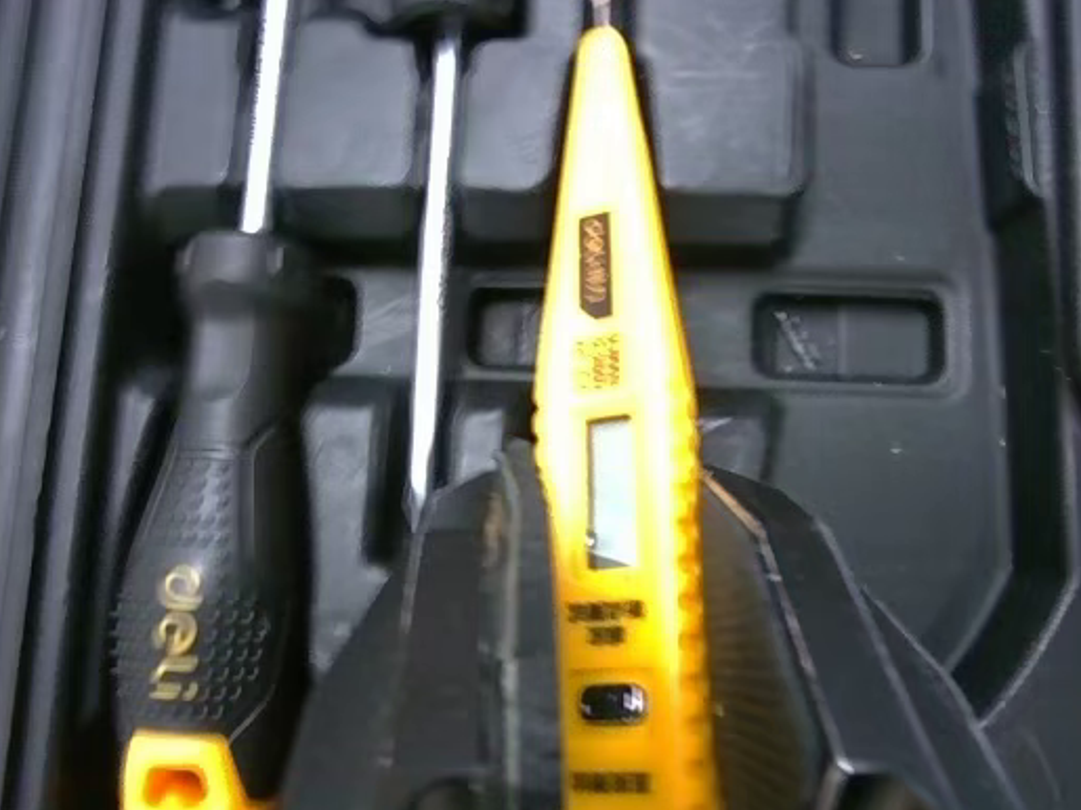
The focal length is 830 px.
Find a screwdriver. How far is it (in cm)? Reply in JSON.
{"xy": [618, 437], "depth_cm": 9.4}
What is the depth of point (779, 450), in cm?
12.4
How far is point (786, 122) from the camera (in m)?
0.116
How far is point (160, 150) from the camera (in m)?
0.123
